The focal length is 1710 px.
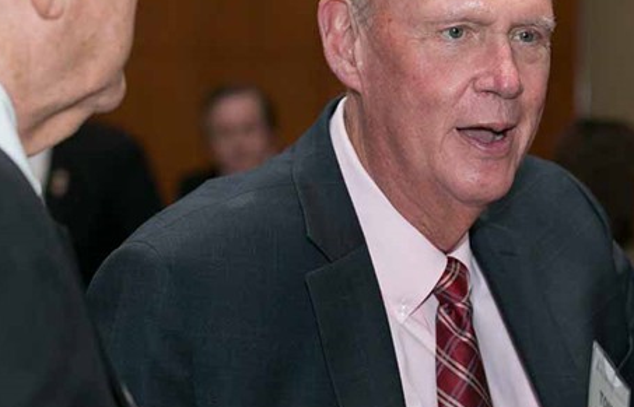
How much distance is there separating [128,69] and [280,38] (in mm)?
704

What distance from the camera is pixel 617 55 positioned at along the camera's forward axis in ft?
27.3

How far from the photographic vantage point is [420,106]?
2.43 m

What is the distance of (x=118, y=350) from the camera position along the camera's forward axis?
216 centimetres

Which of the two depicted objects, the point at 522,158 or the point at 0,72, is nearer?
the point at 0,72

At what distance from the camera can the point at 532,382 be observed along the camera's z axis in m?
2.38

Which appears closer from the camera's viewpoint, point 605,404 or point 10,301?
point 10,301

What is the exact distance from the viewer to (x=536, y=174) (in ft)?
8.80

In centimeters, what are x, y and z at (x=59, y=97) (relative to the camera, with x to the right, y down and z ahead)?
(-24, -10, 162)

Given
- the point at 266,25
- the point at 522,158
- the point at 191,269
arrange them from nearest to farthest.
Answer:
1. the point at 191,269
2. the point at 522,158
3. the point at 266,25

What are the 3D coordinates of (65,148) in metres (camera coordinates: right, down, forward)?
(-0.82, -0.18, 5.63)

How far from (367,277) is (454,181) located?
0.64 feet

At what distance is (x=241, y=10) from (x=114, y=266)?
5383 millimetres

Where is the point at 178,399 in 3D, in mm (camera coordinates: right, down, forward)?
(-172, 244, 2144)

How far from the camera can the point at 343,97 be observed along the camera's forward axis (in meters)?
2.61

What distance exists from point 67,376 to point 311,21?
20.3 feet

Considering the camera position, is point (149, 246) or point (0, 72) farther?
point (149, 246)

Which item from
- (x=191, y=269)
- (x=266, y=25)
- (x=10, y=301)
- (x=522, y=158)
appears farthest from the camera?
(x=266, y=25)

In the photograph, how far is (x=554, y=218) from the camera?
2592 mm

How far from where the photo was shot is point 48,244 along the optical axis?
1.40 meters

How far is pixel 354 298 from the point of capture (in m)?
2.29

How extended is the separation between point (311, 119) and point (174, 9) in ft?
2.53

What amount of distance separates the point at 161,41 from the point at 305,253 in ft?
17.3
